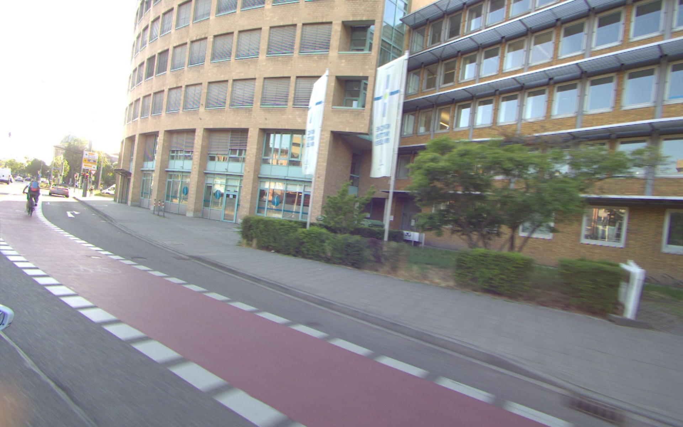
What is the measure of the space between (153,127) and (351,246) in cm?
2878

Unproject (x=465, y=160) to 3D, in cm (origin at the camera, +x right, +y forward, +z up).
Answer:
(288, 823, 142)

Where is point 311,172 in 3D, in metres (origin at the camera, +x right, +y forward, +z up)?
(-1.33, 14.50, 2.01)

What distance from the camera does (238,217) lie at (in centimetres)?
2634

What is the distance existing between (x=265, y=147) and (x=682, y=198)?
22757mm

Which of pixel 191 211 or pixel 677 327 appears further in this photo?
pixel 191 211

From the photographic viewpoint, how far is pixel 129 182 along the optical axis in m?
38.4

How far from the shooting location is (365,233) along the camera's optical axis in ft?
63.9

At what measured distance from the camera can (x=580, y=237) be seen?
17403 millimetres

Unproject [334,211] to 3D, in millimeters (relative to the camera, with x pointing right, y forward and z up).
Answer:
(-365, 15726, 496)

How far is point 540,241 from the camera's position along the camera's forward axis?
18802 millimetres

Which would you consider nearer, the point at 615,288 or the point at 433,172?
the point at 615,288

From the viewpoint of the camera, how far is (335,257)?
34.3 feet

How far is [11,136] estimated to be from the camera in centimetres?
4279

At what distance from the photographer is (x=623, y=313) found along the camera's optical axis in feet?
27.3

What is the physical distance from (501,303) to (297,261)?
18.7ft

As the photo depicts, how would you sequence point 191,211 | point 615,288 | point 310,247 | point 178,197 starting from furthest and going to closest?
point 178,197, point 191,211, point 310,247, point 615,288

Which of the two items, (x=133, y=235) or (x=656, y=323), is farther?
(x=133, y=235)

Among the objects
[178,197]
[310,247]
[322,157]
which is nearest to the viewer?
[310,247]

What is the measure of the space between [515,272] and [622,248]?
11993 millimetres

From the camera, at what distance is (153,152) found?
108ft

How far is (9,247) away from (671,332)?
14375mm

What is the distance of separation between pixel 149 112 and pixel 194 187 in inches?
420
